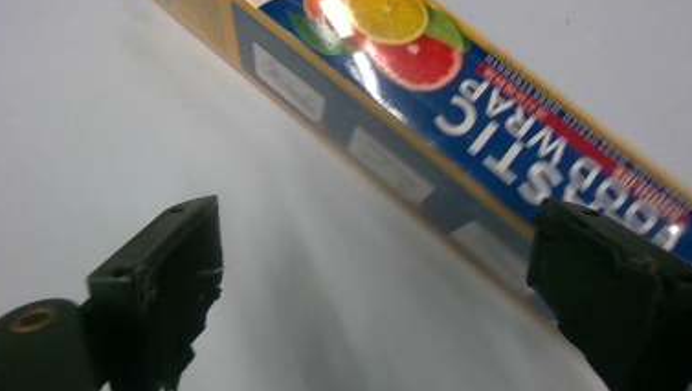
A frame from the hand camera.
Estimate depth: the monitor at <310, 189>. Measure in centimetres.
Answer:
I don't see a monitor.
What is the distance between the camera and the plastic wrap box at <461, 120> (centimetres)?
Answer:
13.4 cm
